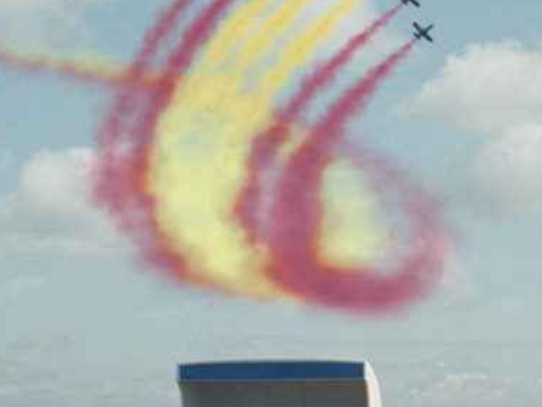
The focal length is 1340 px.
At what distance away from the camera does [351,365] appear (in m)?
20.3

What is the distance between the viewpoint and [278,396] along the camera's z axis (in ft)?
75.7

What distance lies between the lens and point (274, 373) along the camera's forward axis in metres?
20.7

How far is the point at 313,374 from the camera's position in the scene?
20418 millimetres

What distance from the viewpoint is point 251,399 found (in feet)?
76.3

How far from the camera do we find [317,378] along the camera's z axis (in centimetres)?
2049
